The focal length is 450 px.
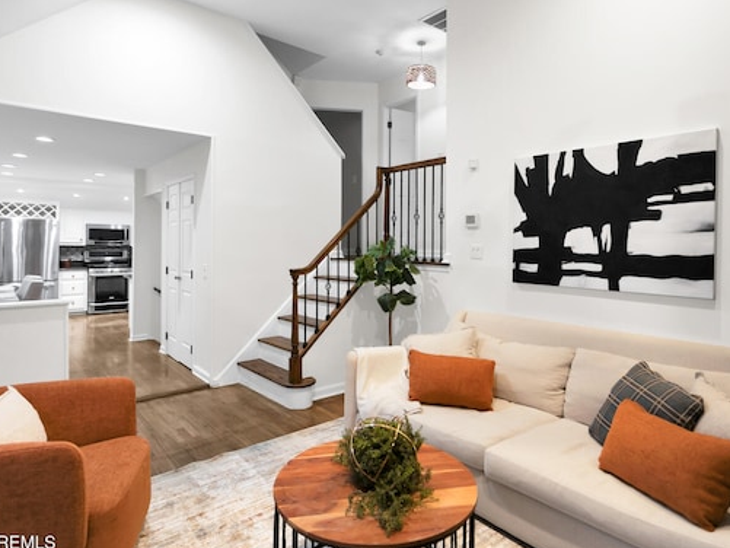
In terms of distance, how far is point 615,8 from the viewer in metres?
2.80

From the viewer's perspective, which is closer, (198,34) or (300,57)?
(198,34)

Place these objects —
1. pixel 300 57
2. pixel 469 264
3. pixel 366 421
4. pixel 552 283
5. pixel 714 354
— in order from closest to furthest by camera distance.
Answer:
pixel 366 421
pixel 714 354
pixel 552 283
pixel 469 264
pixel 300 57

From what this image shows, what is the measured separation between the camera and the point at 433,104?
5.73 meters

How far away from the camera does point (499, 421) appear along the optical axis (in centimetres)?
254

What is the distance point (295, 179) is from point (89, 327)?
5.10 metres

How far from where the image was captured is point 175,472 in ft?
9.32

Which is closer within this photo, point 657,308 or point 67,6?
point 657,308

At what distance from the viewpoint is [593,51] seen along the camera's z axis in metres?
2.92

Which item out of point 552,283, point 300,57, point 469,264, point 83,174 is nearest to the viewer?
point 552,283

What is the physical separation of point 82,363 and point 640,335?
5.71m

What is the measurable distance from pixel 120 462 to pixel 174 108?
3331 mm

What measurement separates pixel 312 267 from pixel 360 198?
2.55 metres

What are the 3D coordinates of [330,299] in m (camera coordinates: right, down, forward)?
(-0.37, 0.27, 4.74)

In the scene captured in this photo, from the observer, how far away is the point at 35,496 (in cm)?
149

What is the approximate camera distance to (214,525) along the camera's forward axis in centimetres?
230

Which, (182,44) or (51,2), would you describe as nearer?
(51,2)

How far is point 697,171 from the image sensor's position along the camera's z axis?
2.45m

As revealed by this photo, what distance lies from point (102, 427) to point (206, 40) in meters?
3.75

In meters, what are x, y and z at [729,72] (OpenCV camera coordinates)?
(1.99, -1.10, 2.37)

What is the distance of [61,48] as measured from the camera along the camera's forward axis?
3585mm

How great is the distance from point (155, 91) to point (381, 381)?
10.9 ft

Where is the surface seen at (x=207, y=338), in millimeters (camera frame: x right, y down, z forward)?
(-1611, 661, 4653)
